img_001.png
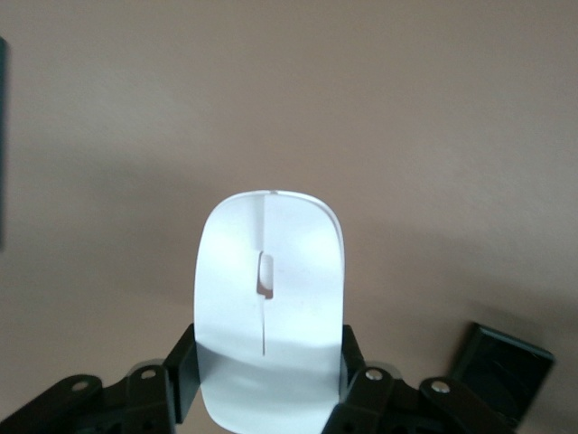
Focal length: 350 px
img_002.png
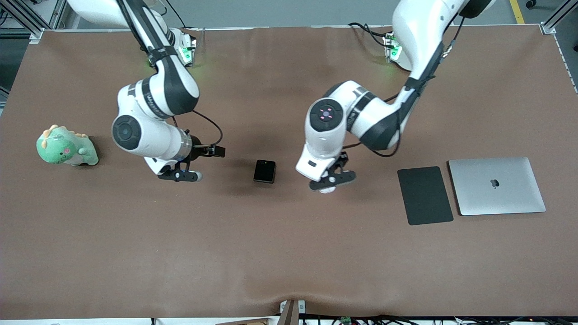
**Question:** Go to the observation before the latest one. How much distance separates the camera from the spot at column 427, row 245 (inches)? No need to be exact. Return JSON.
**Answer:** {"value_in": 12}

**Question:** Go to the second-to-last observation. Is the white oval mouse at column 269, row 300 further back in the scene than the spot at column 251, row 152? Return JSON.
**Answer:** {"value": false}

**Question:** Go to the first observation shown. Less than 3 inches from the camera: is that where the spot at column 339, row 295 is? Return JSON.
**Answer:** {"value": false}

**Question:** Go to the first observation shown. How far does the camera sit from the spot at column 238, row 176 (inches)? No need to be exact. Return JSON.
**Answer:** {"value_in": 13}

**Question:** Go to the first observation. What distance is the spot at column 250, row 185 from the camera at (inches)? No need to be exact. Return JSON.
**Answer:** {"value_in": 13}

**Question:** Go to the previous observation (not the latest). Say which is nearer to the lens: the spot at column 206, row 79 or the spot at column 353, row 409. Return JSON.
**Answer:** {"value": "spot at column 353, row 409"}

